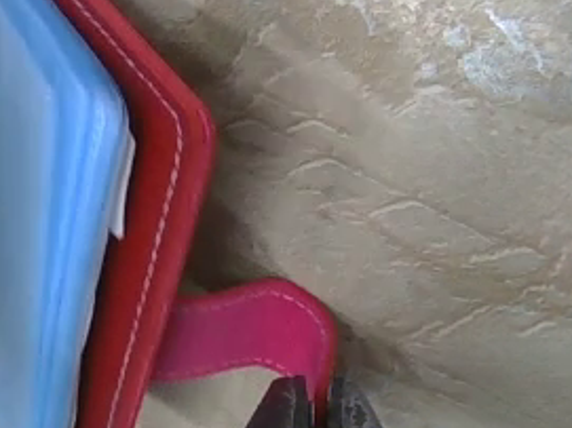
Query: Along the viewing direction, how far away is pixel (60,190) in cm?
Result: Its depth is about 12.6 cm.
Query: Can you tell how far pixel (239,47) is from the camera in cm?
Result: I'd estimate 14.4 cm.
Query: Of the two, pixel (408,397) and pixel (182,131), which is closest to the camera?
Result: Pixel (182,131) is the nearer one.
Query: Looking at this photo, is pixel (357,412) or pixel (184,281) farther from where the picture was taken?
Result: Farther: pixel (184,281)
